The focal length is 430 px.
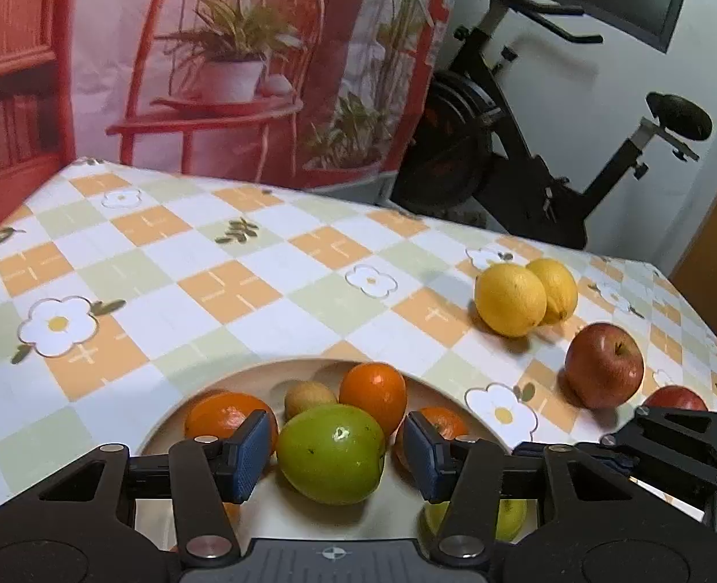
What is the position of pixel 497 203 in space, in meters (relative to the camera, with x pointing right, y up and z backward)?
(0.466, 0.296, -1.367)

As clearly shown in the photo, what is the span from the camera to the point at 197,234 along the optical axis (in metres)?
0.341

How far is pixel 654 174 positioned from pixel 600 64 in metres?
0.423

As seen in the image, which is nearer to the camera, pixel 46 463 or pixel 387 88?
pixel 46 463

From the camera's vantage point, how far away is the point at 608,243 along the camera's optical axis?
1.392 metres

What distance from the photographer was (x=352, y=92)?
3.318 feet

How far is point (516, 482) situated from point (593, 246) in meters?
1.595

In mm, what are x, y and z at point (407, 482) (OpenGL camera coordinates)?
(26, -97, -205)

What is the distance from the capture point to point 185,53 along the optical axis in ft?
2.006

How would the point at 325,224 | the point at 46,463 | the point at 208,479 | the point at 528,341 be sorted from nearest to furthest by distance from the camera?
the point at 208,479
the point at 46,463
the point at 528,341
the point at 325,224

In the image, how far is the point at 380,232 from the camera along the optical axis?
42.5 cm

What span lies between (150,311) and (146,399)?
0.236 feet

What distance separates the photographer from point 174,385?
22.0 cm

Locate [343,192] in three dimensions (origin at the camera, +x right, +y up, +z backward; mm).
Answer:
(-44, 290, -1241)

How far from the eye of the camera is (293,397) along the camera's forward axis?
0.681 feet

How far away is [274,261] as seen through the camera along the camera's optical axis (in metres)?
0.339

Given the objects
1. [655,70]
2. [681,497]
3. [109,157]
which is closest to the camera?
[681,497]

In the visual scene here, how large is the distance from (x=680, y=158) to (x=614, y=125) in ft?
1.153

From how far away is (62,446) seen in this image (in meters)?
0.168

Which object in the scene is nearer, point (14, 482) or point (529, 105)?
point (14, 482)

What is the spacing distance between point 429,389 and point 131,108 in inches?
26.07

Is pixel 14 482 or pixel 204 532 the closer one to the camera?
pixel 204 532

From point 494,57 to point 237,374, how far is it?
135.7 centimetres
